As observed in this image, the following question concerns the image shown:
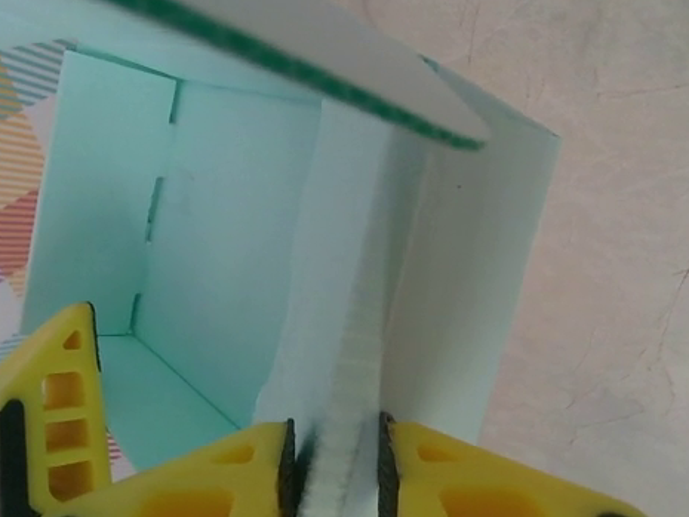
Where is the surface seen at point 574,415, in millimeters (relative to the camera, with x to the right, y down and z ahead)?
(151, 103, 390)

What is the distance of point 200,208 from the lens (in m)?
0.205

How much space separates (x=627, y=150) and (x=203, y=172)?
0.176m

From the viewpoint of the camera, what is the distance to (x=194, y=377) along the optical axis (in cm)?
20.6

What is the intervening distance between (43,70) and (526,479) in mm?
538

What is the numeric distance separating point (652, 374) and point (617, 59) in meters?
0.179

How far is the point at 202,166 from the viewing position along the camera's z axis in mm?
205

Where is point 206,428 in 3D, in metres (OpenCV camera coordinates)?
(-0.045, 0.055, 0.189)

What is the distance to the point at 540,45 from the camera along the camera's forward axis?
0.243 metres

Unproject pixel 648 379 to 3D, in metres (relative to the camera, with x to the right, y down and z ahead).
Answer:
(0.166, 0.066, 0.325)

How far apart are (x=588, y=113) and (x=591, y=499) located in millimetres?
216

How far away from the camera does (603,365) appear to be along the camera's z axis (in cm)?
34.1

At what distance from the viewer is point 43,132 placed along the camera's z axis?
525 mm

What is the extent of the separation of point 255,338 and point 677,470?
0.997ft

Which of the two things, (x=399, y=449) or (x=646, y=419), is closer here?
(x=399, y=449)

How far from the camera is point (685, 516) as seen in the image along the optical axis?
1.244 ft

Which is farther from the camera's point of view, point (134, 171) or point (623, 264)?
point (623, 264)

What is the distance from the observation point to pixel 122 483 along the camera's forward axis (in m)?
0.071

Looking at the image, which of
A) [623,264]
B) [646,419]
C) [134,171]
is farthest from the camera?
[646,419]

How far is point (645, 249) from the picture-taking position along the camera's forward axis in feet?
0.896

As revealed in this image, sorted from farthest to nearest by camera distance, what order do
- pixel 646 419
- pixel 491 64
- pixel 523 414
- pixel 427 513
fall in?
pixel 523 414
pixel 646 419
pixel 491 64
pixel 427 513

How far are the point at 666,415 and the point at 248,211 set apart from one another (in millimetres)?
278
